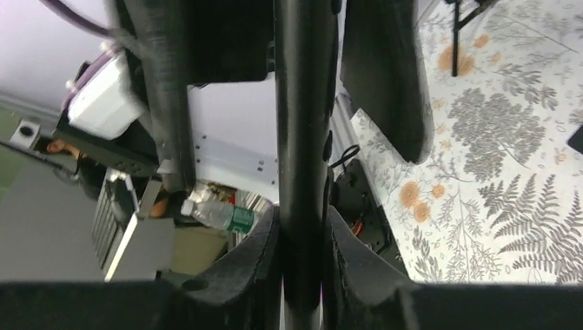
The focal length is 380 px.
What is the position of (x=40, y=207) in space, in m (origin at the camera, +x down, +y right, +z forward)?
(0.242, -1.442, 2.195)

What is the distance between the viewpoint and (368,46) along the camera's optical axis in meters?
0.129

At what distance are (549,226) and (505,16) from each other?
294 millimetres

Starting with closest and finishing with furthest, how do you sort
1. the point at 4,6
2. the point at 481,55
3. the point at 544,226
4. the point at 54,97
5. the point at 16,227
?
1. the point at 544,226
2. the point at 481,55
3. the point at 4,6
4. the point at 54,97
5. the point at 16,227

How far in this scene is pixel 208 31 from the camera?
0.153m

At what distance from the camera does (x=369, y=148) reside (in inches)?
26.98

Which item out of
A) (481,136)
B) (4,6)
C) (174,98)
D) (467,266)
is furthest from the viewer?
(4,6)

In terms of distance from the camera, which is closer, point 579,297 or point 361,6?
point 579,297

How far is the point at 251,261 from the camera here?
8.8cm

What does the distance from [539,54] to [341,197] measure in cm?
36.8

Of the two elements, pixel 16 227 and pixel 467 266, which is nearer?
pixel 467 266

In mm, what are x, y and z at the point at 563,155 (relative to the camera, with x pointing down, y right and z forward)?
(-9, 280, 374)

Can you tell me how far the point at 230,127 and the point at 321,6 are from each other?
81.6 cm

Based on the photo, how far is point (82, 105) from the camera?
38.4 cm

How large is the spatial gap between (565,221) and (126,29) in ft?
1.336

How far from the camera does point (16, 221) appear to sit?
2126 mm

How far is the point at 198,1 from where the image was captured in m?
0.146

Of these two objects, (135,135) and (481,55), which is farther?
(481,55)

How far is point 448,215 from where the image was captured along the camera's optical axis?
1.582 ft

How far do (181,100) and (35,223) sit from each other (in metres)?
2.515

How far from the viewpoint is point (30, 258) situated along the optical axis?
6.772 ft

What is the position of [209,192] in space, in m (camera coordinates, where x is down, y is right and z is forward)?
(0.066, -0.195, 0.908)

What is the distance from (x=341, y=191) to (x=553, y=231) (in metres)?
0.357
